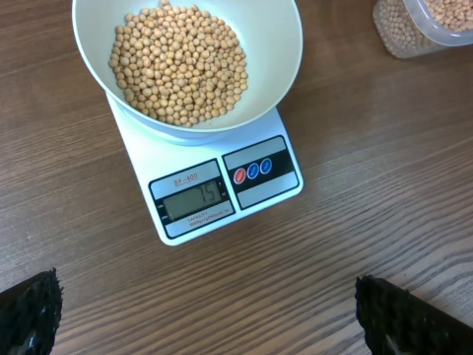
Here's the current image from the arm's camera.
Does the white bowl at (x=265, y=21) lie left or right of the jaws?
right
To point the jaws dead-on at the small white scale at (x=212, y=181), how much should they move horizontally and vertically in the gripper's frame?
0.4cm left, then 6.3cm down
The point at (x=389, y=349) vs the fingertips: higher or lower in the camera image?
lower
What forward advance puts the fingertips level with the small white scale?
roughly 19.6cm
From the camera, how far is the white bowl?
roughly 27.7cm
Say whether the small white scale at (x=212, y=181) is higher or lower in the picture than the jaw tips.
higher
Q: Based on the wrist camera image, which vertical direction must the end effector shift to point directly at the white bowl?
up
